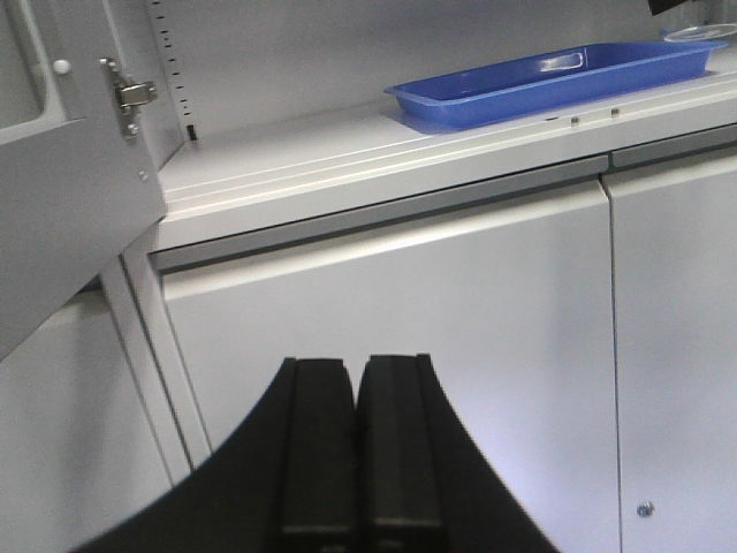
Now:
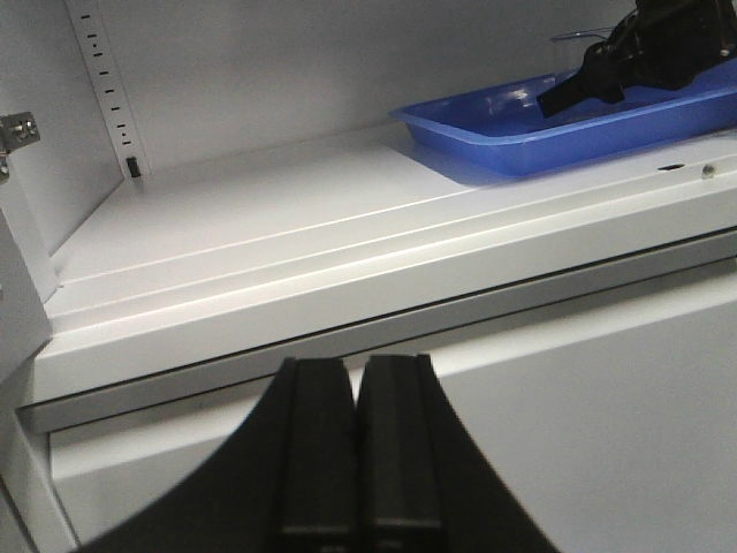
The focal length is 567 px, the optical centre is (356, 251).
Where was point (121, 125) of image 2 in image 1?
[184, 100]
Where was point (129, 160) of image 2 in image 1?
[189, 127]
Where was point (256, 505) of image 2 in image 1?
on the gripper
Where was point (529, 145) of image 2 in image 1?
[462, 106]
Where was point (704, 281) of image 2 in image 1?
[569, 192]
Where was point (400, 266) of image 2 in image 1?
[370, 176]
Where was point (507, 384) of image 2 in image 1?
[438, 252]
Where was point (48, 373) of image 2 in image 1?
[167, 232]
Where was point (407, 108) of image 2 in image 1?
[397, 86]
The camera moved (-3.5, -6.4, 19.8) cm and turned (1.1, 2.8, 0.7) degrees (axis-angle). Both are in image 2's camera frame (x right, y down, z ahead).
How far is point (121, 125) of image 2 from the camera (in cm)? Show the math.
Same point in image 1: (184, 100)
Lens distortion: small
Corrected for the turn = (184, 100) rotated by (-1.1, -2.8, -0.7) degrees = (152, 112)
Parallax in x = 152 - 121 = 31 px
Pixels from centre = 152 - 356 = -204 px
Depth = (focal length * move right - pixels from centre * move ahead) / parallax = (567 * (-3.5) - (-204) * 19.8) / 31 = (-1984.5 - (-4039.2)) / 31 = 2054.7 / 31 = 66.3 cm
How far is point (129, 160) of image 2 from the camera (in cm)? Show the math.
Same point in image 1: (189, 127)
Lens distortion: small
Corrected for the turn = (189, 127) rotated by (-1.1, -2.8, -0.7) degrees = (158, 139)
Parallax in x = 158 - 129 = 29 px
Pixels from centre = 158 - 356 = -198 px
Depth = (focal length * move right - pixels from centre * move ahead) / parallax = (567 * (-3.5) - (-198) * 19.8) / 29 = (-1984.5 - (-3920.4)) / 29 = 1935.9 / 29 = 66.8 cm
